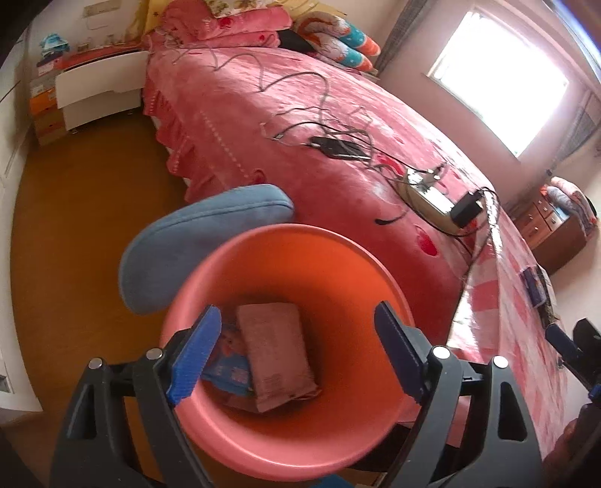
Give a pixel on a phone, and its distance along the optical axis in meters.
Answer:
(338, 148), 0.420 meters

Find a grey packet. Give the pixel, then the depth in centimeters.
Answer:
(278, 353), 27.1 centimeters

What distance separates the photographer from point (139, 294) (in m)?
0.195

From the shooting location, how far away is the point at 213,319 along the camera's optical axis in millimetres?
104

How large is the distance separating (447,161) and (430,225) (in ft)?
2.019

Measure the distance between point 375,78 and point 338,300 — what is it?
2.758m

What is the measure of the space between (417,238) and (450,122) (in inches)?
103.76

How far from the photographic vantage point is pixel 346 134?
47.0 cm

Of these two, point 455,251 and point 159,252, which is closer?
point 159,252

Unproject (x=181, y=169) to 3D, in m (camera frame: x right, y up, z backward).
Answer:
(-0.338, 0.223, -0.586)

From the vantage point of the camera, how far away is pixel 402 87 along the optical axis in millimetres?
2102

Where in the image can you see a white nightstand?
(98, 86)

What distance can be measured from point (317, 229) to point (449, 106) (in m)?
2.829

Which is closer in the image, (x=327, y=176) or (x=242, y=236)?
(x=242, y=236)

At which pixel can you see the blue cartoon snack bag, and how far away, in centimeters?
(229, 360), 24.7 centimeters

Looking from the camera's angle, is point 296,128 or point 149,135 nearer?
point 296,128

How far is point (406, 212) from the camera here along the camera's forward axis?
0.360 meters

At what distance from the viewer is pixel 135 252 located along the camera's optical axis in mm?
181

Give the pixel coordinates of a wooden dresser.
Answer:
[552,229]

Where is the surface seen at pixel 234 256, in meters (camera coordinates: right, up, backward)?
(-0.052, -0.009, -0.184)

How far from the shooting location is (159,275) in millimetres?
203

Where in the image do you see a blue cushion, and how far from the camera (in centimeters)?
(195, 240), 22.0 centimeters

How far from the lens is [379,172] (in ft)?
1.361
